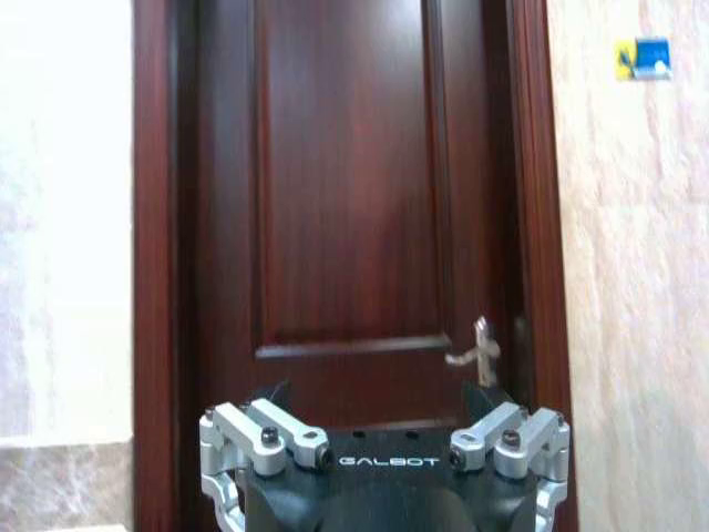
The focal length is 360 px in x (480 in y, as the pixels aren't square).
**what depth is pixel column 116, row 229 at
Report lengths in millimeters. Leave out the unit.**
689

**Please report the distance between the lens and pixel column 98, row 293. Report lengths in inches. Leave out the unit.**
26.8

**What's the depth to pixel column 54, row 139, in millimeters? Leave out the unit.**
700

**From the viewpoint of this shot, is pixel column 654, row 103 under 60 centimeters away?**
no

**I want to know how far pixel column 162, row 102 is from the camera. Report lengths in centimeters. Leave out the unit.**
68.4

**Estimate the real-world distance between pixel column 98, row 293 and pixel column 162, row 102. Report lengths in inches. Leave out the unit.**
11.7

